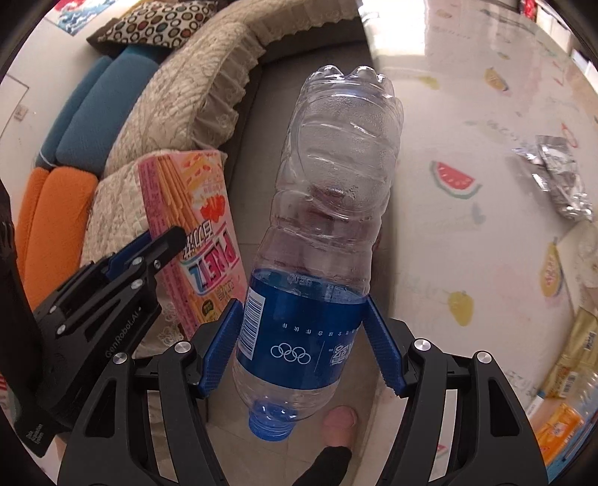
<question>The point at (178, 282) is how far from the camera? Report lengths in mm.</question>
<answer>151</answer>
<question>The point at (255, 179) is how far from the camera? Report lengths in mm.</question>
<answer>846</answer>
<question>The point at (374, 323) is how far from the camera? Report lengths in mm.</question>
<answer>94</answer>
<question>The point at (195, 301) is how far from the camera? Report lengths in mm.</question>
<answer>161</answer>
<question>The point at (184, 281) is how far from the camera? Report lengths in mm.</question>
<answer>153</answer>
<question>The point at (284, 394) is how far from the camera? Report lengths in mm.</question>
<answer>91</answer>
